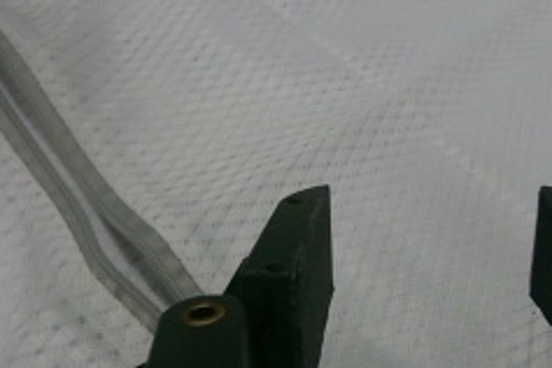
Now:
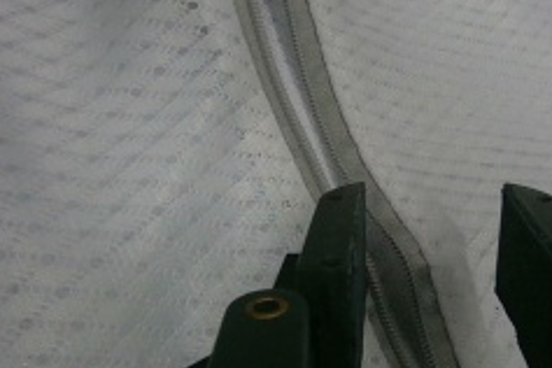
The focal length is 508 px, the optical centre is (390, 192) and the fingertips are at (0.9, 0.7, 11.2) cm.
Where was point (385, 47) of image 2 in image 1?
[128, 118]
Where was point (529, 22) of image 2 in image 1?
[248, 61]
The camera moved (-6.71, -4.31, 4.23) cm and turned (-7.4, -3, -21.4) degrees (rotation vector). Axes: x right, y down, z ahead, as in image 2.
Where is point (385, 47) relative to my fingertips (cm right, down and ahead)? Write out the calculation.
Match in image 1: (128, 118)
Lens distortion: small
Without the rotation = (128, 118) rotated by (7.4, 3, 21.4) degrees = (208, -35)
Disparity in x = 208 − 385 = -177 px
Pixels from centre = 208 − 390 = -182 px
Depth = (focal length × move right − pixels from centre × move ahead) / disparity = (508 × (-6.71) − (-182) × 4.23) / (-177) = (-3408.68 − (-769.86)) / (-177) = -2638.82 / (-177) = 14.9 cm
Right of the camera = (x − centre x) × depth / focal length = (385 − 390) × 14.9 / 508 = -0.1 cm
Down from the camera = (y − centre y) × depth / focal length = (47 − 192) × 14.9 / 508 = -4.3 cm
Offset = (right, down, depth) − fingertips = (-0.1, -4.3, 14.9) − (0.9, 0.7, 11.2) = (-1.0, -5.0, 3.7) cm
Between the fingers? no
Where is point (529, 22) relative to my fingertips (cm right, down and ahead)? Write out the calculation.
Match in image 1: (248, 61)
Lens distortion: small
Without the rotation = (248, 61) rotated by (7.4, 3, 21.4) degrees = (341, -49)
Disparity in x = 341 − 529 = -188 px
Pixels from centre = 341 − 390 = -49 px
Depth = (focal length × move right − pixels from centre × move ahead) / disparity = (508 × (-6.71) − (-49) × 4.23) / (-188) = (-3408.68 − (-207.27)) / (-188) = -3201.41 / (-188) = 17.0 cm
Right of the camera = (x − centre x) × depth / focal length = (529 − 390) × 17.0 / 508 = 4.7 cm
Down from the camera = (y − centre y) × depth / focal length = (22 − 192) × 17.0 / 508 = -5.7 cm
Offset = (right, down, depth) − fingertips = (4.7, -5.7, 17.0) − (0.9, 0.7, 11.2) = (3.8, -6.4, 5.8) cm
Between the fingers? no
